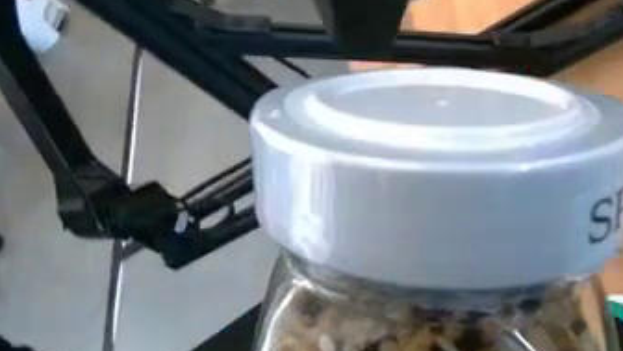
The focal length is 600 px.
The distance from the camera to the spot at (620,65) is 0.49 metres.
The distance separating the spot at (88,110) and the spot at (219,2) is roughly 1.04 metres.
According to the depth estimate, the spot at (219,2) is 2.86 metres from the camera.
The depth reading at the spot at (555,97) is 0.07 metres.
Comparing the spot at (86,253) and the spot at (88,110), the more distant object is the spot at (88,110).
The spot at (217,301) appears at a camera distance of 2.02 metres.
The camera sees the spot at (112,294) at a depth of 2.46 metres.
